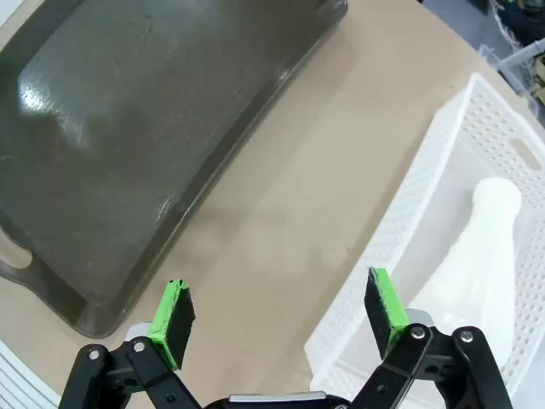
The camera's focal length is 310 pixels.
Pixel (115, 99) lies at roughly 23 cm from the camera.
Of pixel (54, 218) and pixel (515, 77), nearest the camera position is pixel (54, 218).
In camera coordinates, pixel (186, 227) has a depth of 24 cm.
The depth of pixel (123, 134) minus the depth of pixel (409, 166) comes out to -4 cm.
